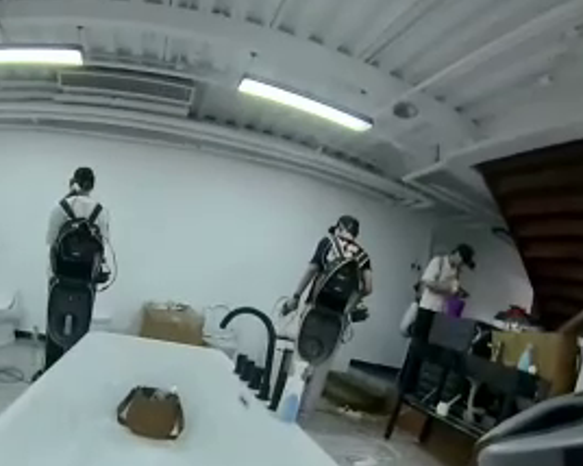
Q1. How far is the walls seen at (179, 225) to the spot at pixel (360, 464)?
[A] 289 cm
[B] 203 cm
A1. [A] 289 cm

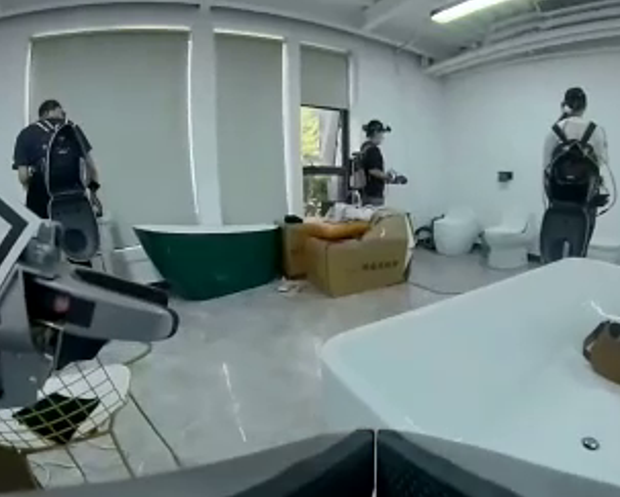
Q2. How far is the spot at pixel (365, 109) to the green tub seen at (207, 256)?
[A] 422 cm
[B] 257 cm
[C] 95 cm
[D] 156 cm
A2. [B] 257 cm

